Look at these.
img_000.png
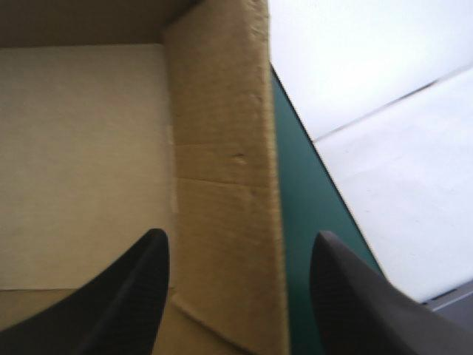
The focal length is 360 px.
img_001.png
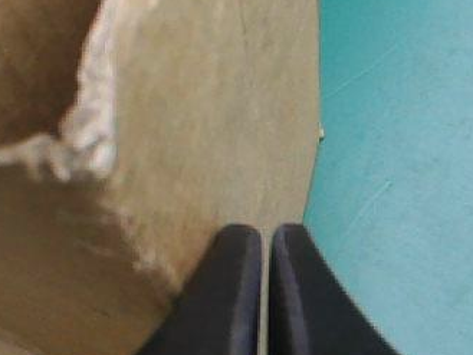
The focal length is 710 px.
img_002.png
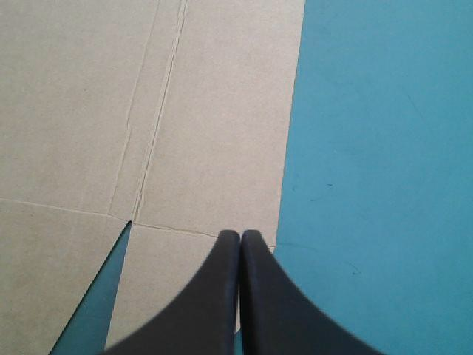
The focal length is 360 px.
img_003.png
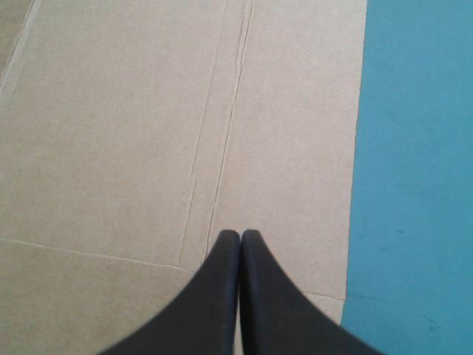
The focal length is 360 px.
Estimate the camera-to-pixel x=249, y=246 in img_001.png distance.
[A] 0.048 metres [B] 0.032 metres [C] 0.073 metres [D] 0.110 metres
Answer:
[D] 0.110 metres
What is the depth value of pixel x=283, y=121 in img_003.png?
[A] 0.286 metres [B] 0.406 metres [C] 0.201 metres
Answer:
[A] 0.286 metres
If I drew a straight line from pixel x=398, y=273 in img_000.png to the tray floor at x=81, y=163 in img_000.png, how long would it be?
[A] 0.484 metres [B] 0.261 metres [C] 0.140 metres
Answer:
[B] 0.261 metres
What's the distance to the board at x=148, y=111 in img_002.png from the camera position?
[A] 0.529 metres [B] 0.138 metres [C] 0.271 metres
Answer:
[C] 0.271 metres
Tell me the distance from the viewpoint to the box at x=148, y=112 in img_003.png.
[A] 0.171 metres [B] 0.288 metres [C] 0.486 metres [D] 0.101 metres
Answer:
[B] 0.288 metres
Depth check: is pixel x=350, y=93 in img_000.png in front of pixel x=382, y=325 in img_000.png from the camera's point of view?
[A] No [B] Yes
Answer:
[A] No
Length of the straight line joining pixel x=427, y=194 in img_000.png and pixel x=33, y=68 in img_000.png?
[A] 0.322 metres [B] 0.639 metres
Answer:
[A] 0.322 metres
